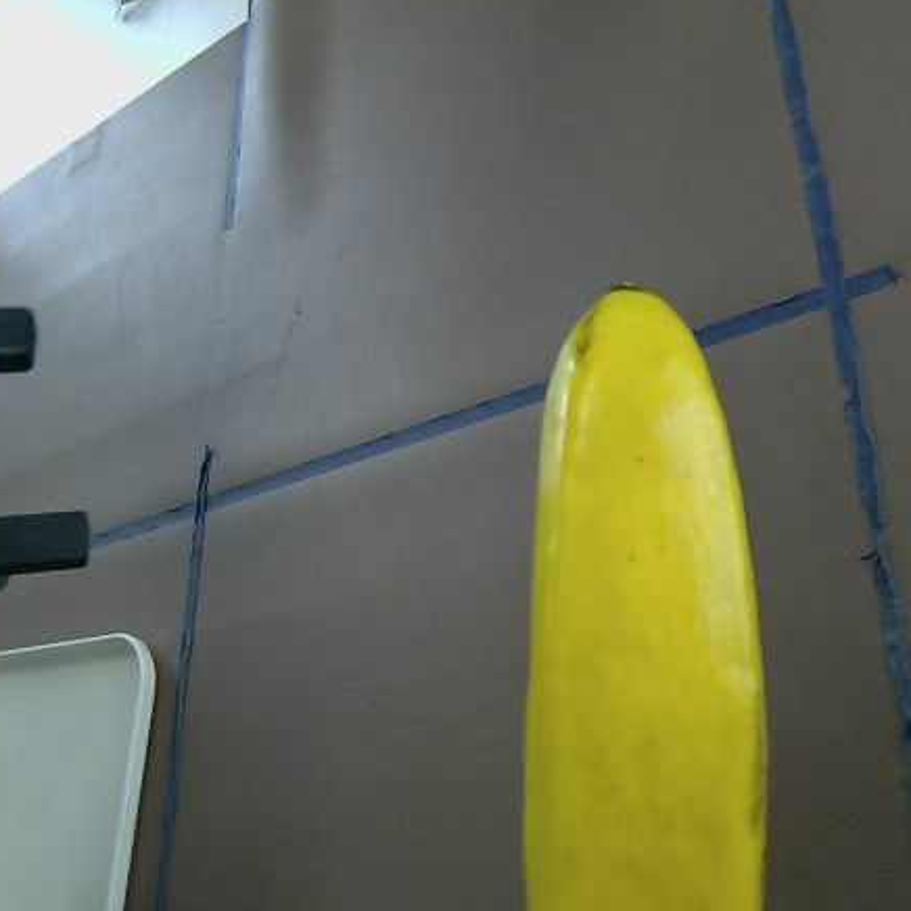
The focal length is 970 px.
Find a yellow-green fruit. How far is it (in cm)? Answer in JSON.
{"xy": [648, 692], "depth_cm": 11.6}
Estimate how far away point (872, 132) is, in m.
0.410
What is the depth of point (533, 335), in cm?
48.6
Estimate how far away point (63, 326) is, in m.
0.772
